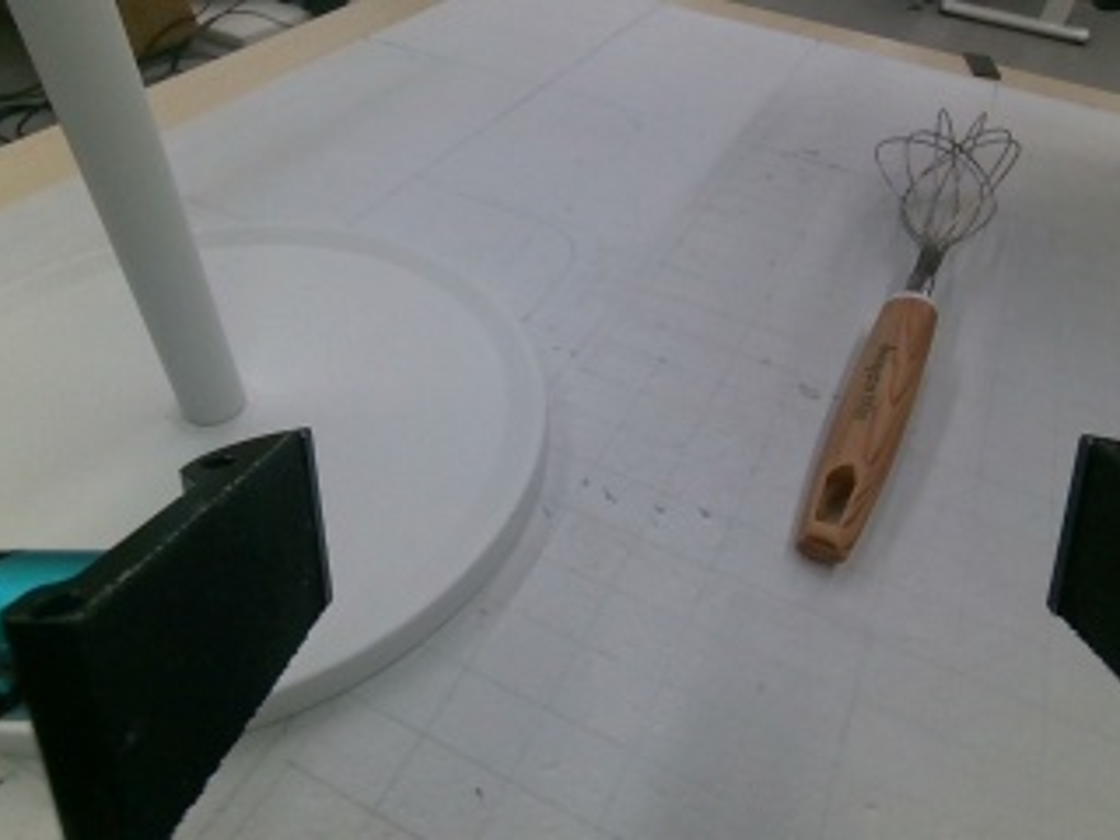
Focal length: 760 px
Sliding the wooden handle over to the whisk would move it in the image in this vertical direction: up.
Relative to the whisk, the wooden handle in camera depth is closer.
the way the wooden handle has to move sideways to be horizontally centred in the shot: left.
